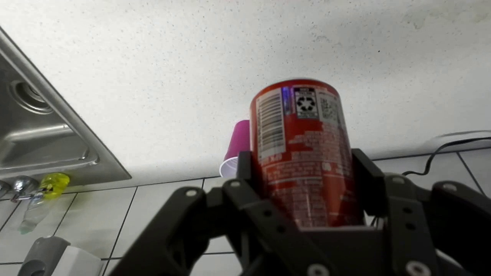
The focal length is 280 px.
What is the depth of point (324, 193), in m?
0.125
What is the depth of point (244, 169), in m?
0.142
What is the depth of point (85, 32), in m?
0.476
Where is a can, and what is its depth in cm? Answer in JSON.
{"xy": [302, 166], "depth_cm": 13.1}
